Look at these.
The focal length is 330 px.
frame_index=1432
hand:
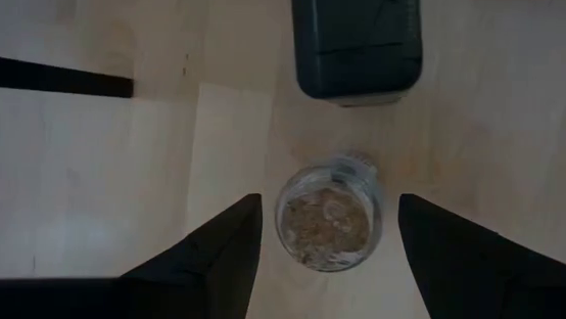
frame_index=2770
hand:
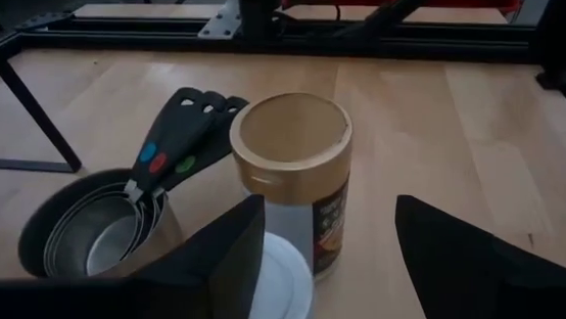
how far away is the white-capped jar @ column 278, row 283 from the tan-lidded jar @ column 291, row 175 45 millimeters
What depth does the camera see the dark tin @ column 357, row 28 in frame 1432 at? 78 millimeters
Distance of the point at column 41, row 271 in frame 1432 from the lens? 230 millimeters
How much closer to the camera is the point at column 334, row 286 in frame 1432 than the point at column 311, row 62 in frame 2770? 256 millimeters
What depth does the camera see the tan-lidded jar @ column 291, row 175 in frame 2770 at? 141 millimeters
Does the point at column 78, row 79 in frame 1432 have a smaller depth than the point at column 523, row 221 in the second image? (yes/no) Yes
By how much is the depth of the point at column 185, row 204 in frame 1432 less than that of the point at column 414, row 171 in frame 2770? 89 millimeters
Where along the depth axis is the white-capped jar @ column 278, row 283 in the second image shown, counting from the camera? 113 millimeters
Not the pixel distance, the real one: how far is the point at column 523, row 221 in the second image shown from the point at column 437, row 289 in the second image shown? 214 millimeters
